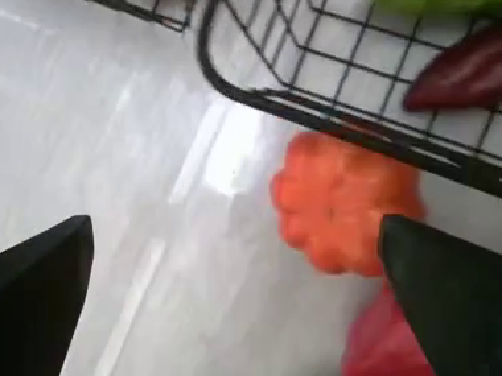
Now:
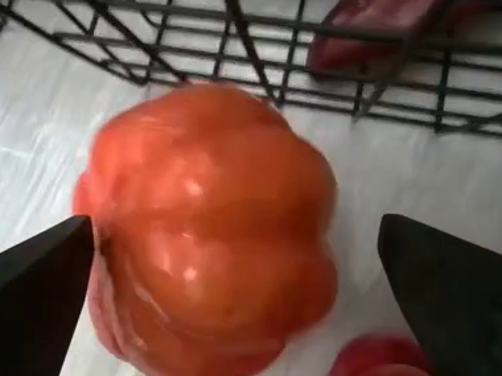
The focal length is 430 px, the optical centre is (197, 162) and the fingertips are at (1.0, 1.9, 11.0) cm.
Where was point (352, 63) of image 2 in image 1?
[432, 107]
